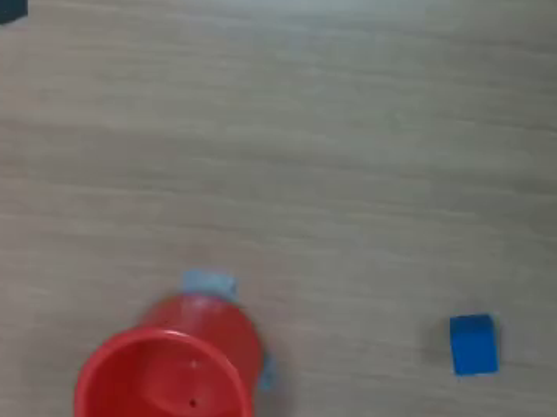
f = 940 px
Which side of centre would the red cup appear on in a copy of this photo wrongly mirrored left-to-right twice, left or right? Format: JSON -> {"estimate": "left"}
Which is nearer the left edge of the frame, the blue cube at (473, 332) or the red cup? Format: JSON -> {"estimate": "the red cup"}
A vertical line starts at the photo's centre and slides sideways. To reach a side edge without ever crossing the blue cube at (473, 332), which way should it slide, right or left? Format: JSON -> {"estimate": "left"}
